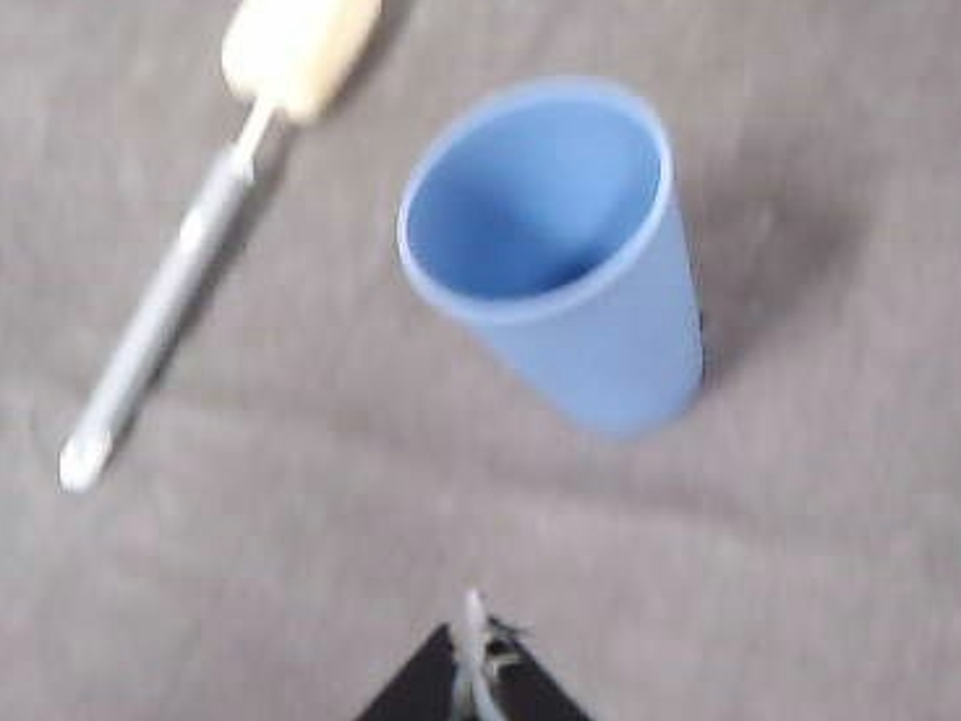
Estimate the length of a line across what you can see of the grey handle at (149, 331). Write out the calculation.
Real size: about 17.0 cm
Opposite edges: (66, 489), (245, 152)
Apparent size = sqrt((245 - 66)^2 + (489 - 152)^2) = 382 px
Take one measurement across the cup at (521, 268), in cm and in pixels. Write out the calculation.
Real size: about 7.8 cm
Opposite edges: (416, 287), (684, 240)
Apparent size = sqrt((684 - 416)^2 + (287 - 240)^2) = 272 px
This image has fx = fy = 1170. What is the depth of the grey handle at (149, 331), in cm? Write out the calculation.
Depth = focal length * real size / apparent size = 1170 * 17.0 / 382 = 52.1 cm
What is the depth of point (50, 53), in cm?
64.4
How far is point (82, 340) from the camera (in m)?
0.535
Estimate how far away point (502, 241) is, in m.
0.393
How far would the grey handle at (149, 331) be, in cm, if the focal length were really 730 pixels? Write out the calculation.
Depth = focal length * real size / apparent size = 730 * 17.0 / 382 = 32.5 cm
